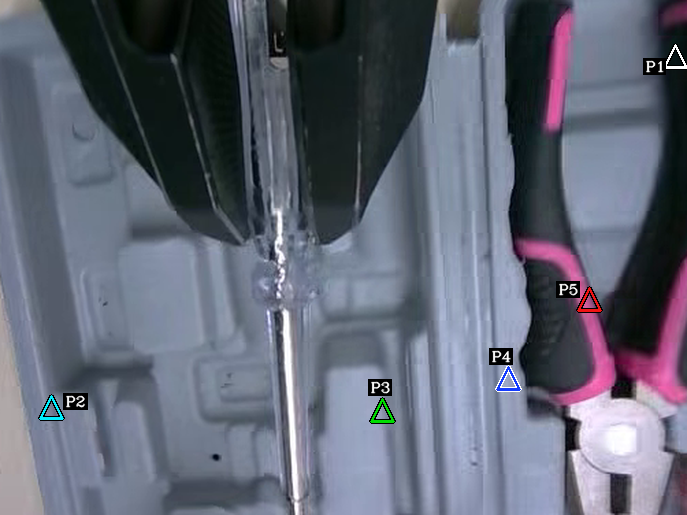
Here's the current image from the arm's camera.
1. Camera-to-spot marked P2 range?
Approximately 15.1 centimetres.
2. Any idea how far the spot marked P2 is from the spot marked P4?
Approximately 12.9 centimetres.
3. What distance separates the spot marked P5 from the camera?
Approximately 13.5 centimetres.
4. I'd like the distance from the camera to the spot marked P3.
Approximately 14.6 centimetres.
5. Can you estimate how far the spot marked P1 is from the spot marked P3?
Approximately 11.3 centimetres.
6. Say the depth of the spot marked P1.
Approximately 12.7 centimetres.
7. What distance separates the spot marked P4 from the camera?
Approximately 14.3 centimetres.
